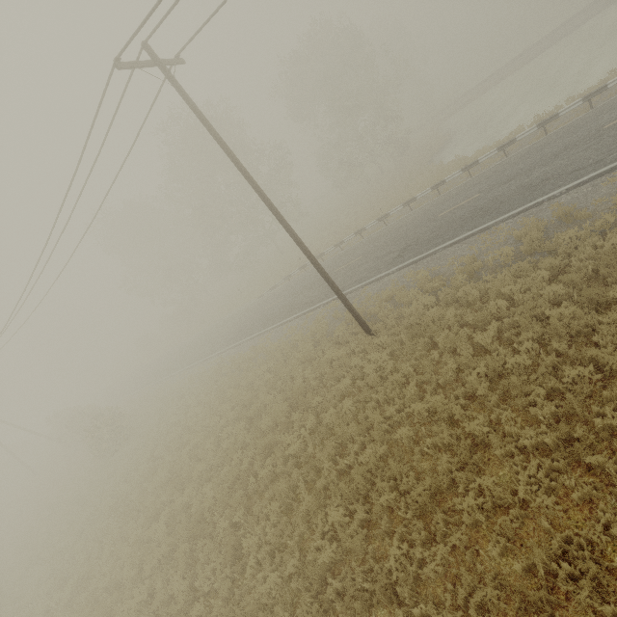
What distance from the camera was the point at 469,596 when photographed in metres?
5.43

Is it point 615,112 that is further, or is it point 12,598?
point 12,598

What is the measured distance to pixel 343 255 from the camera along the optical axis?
918 inches

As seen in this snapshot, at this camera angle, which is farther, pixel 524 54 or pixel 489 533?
pixel 524 54

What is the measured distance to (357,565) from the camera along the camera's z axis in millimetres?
6957

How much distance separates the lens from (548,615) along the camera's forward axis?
4605 millimetres

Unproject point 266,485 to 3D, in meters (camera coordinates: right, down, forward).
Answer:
(-1.43, 6.05, 10.55)

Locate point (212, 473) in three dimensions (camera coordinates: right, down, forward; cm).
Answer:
(-402, 692, 1291)

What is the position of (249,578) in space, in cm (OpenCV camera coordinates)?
(-159, 723, 825)

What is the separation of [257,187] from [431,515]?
1046 centimetres

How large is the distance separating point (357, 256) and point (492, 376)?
46.0ft

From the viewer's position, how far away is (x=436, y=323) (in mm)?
11094

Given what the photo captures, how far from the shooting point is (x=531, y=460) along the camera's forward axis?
5988 mm

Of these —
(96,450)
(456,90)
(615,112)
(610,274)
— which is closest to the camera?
(610,274)

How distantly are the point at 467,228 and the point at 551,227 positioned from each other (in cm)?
382

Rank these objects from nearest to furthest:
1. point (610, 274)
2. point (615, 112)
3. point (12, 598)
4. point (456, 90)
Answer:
point (610, 274)
point (615, 112)
point (12, 598)
point (456, 90)

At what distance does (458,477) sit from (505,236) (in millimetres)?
9996

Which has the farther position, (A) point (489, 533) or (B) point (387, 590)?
(B) point (387, 590)

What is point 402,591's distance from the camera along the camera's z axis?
581 centimetres

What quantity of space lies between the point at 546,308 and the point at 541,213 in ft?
19.1
